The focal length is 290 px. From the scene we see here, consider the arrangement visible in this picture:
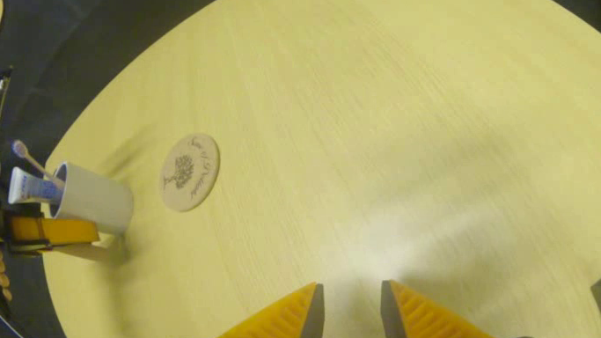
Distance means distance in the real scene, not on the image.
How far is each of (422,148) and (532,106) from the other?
110mm

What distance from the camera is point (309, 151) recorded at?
248mm

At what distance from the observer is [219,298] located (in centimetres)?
23.4

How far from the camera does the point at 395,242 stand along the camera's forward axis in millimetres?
189

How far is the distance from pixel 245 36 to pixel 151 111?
0.194 metres

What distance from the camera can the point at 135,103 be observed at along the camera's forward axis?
1.447ft

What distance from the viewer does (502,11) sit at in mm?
211

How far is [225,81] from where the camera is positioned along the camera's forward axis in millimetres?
339

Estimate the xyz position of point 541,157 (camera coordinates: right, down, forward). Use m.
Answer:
(0.180, -0.009, 0.156)

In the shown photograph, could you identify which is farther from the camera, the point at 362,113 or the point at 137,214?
the point at 137,214

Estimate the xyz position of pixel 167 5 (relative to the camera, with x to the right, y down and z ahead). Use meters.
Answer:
(-0.305, -0.385, 0.460)

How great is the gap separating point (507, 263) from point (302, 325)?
5.79 inches

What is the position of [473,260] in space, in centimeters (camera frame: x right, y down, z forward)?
(11.6, 7.4, 15.8)

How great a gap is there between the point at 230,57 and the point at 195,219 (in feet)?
0.805

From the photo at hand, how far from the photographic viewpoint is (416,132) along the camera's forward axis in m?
0.211

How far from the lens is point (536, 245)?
139 millimetres

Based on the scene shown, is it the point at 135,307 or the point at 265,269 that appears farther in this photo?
the point at 135,307

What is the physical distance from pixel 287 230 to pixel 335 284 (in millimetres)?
64

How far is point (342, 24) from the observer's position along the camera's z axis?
0.296m

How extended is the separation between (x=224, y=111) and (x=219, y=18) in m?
0.274

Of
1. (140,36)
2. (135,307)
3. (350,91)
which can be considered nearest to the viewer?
(350,91)

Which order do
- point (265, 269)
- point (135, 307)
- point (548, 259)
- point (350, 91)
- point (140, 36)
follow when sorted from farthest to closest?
1. point (140, 36)
2. point (135, 307)
3. point (350, 91)
4. point (265, 269)
5. point (548, 259)

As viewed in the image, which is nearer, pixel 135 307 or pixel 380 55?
pixel 380 55
